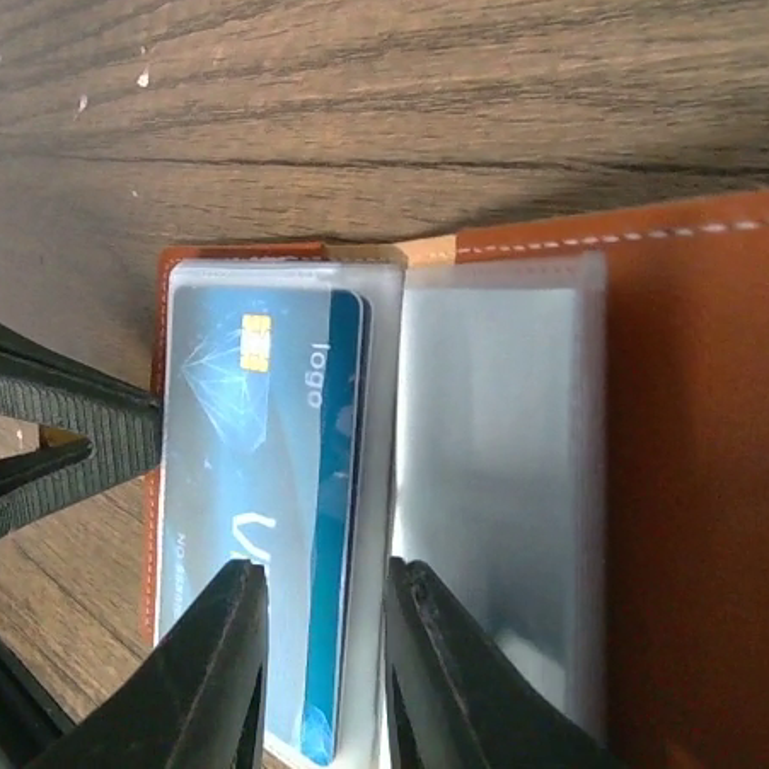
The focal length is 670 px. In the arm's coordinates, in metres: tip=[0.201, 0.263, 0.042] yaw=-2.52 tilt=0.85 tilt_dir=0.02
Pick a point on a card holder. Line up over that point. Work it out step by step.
Card holder: at (734, 290)
Spot straight below the gripper: (411, 568)
Offset right in the picture ~ 0.046 m
Offset up in the picture ~ 0.043 m
Picture right, in the arm's axes = (cos(yaw), sin(yaw)) = (cos(-2.52), sin(-2.52)) = (-0.813, -0.582)
Picture up, in the arm's axes = (-sin(yaw), cos(yaw)) = (0.582, -0.813)
Move = offset right * picture right + offset up * picture up = 0.046 * (-0.813, -0.582) + 0.043 * (0.582, -0.813) = (-0.012, -0.062) m
Goal = tip + move = (0.201, 0.263) + (-0.012, -0.062) = (0.189, 0.201) m
Distance to move = sqrt((-0.012)**2 + (-0.062)**2) = 0.063 m
Lined up already (within 0.02 m)? 0.063 >= 0.02, so no
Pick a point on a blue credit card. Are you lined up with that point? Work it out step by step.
Blue credit card: at (263, 360)
Spot straight below the gripper: (411, 568)
Offset right in the picture ~ -0.032 m
Offset up in the picture ~ 0.034 m
Picture right, in the arm's axes = (cos(yaw), sin(yaw)) = (cos(-2.52), sin(-2.52)) = (-0.813, -0.582)
Picture up, in the arm's axes = (-sin(yaw), cos(yaw)) = (0.582, -0.813)
Move = offset right * picture right + offset up * picture up = -0.032 * (-0.813, -0.582) + 0.034 * (0.582, -0.813) = (0.046, -0.009) m
Goal = tip + move = (0.201, 0.263) + (0.046, -0.009) = (0.247, 0.254) m
Distance to move = sqrt(0.046**2 + (-0.009)**2) = 0.047 m
Lined up (within 0.02 m)? 0.047 >= 0.02, so no
